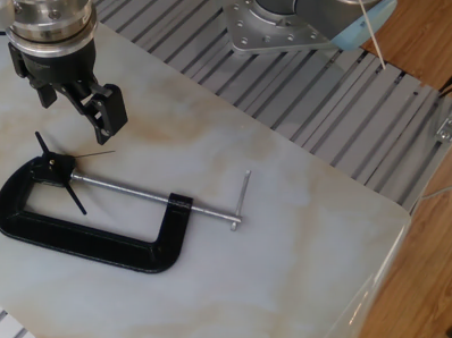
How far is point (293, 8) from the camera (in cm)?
94.0
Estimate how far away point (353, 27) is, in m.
0.857
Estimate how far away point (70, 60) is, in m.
0.511
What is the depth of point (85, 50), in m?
0.518
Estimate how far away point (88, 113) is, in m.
0.576
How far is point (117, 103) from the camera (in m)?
0.559
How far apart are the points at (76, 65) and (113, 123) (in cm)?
7.9
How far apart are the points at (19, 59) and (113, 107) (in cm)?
12.8
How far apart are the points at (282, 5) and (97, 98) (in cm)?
56.2
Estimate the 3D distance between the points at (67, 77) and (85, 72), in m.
0.021
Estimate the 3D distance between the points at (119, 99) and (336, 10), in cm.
47.5
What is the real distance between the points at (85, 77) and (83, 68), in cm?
1.4
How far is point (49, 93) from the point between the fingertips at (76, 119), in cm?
4.6
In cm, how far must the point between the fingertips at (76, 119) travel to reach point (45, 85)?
5.5
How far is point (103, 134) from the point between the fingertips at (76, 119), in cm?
5.8
